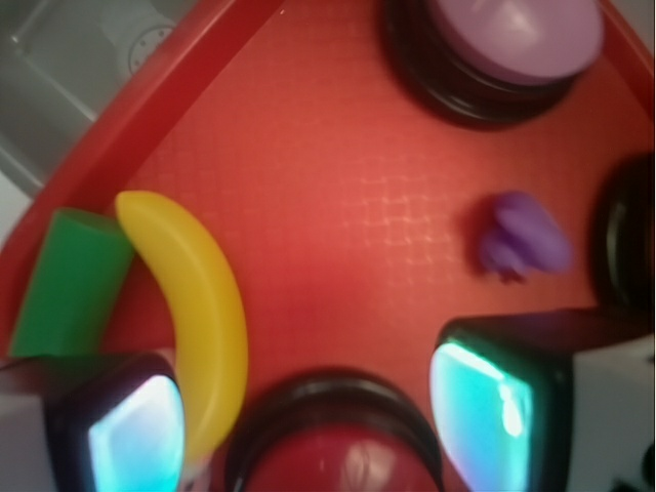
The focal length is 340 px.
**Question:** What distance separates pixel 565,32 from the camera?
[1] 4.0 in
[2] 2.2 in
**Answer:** 1

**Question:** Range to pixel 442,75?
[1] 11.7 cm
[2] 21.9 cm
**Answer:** 1

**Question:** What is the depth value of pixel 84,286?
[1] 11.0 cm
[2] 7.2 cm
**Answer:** 1

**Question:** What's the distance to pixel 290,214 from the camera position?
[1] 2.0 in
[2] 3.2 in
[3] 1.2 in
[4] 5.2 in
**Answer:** 4

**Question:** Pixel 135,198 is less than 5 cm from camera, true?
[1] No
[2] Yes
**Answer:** 1

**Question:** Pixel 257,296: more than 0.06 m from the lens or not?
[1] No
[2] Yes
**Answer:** 2

